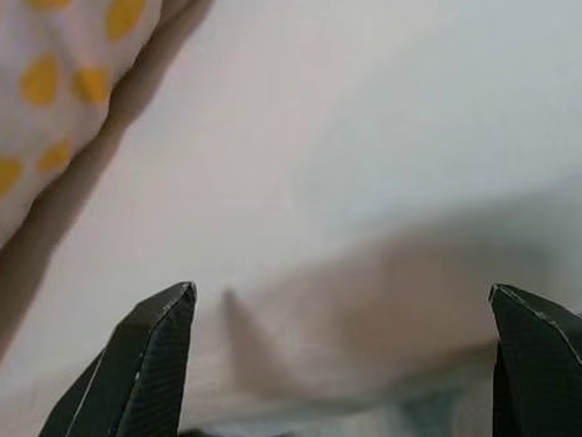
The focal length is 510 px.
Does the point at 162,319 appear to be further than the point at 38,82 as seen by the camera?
No

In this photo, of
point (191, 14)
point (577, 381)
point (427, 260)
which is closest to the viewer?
point (577, 381)

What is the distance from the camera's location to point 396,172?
0.127 metres

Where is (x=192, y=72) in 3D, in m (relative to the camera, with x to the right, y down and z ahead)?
(-0.033, -0.049, 0.170)

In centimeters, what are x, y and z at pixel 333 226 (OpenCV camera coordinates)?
(1.1, 0.2, 13.5)

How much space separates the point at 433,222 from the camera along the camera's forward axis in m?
0.124

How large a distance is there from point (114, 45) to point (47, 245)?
8.3 centimetres

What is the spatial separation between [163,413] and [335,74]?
3.81 inches

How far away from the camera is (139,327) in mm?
85

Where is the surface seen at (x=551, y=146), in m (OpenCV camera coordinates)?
(0.058, -0.016, 0.111)

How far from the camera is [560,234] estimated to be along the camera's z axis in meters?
0.115

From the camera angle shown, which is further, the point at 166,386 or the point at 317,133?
the point at 317,133

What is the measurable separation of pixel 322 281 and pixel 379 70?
0.190ft

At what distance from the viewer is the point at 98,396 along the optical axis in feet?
0.238

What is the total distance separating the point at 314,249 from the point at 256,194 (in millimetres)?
25

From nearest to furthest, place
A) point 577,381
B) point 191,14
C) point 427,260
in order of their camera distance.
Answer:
1. point 577,381
2. point 427,260
3. point 191,14

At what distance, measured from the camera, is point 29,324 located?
0.206 m

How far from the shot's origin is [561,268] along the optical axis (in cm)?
11.9

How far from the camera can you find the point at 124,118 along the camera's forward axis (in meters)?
0.184

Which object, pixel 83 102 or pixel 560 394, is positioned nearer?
pixel 560 394

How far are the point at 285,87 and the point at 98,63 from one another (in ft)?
0.225

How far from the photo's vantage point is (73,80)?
0.559 ft
